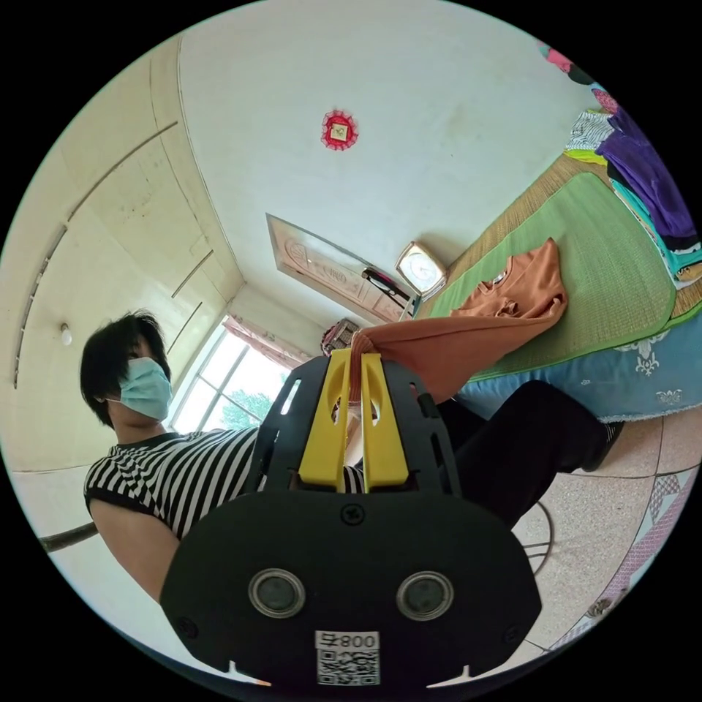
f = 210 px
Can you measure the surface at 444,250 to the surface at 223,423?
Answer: 4.27 m
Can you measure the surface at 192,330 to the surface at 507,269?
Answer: 4.07 m
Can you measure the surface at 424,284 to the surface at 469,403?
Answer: 1.16 m
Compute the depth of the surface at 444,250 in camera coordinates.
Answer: 1.29 m
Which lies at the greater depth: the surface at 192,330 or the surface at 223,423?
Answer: the surface at 223,423
